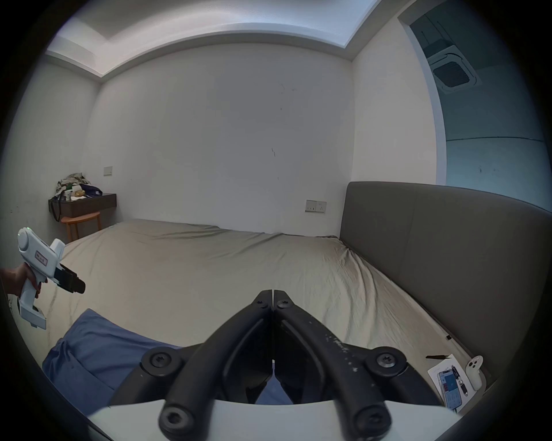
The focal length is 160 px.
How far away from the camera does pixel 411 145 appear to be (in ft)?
1.991

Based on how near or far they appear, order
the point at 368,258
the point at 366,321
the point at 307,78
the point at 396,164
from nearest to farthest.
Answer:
the point at 366,321, the point at 396,164, the point at 368,258, the point at 307,78

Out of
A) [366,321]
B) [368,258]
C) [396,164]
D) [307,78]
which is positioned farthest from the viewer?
[307,78]

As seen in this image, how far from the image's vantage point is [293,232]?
1.351 m

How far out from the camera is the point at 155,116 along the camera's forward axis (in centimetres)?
103.8

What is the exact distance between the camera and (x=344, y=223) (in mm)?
1260

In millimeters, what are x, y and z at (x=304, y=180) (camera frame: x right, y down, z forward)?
(230, -327, 1268)

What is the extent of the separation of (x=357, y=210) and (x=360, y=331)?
87.3 cm

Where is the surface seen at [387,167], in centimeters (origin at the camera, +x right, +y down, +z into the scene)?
(69.1, -33.5, 83.1)

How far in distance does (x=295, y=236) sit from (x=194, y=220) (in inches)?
33.72

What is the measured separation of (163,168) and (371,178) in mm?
1674

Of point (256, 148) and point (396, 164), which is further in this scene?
point (256, 148)

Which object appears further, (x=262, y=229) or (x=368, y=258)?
(x=262, y=229)

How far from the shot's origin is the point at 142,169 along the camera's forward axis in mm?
1135

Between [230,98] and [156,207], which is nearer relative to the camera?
[230,98]

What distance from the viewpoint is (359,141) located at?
1.136 metres

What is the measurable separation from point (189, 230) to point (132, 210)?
0.785 metres

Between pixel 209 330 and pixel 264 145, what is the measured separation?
1226 mm

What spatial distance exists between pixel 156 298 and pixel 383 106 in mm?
1599

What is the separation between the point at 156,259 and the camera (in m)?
0.661

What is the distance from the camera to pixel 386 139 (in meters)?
0.813

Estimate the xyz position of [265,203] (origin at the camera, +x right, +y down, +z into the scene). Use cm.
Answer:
(-8.3, -14.1, 128.8)

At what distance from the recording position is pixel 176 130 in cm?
109.9
